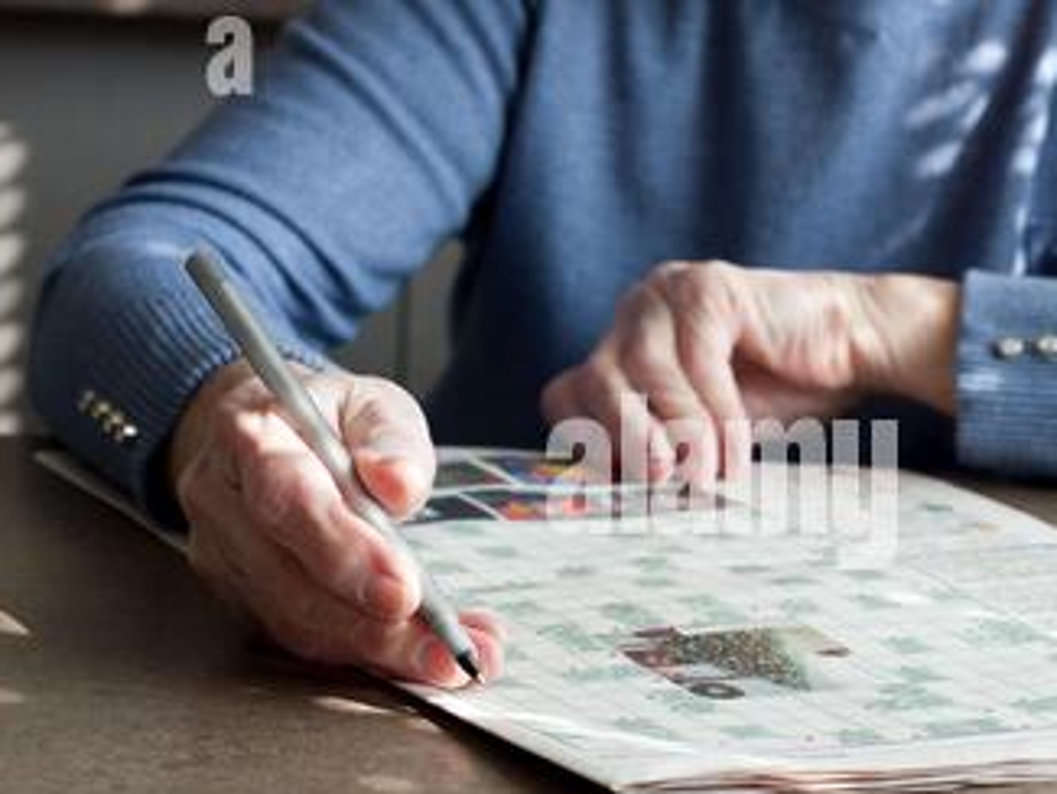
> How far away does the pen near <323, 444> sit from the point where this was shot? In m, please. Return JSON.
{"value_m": 0.98}
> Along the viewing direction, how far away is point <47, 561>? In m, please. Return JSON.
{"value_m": 1.06}
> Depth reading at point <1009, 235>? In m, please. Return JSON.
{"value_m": 1.38}
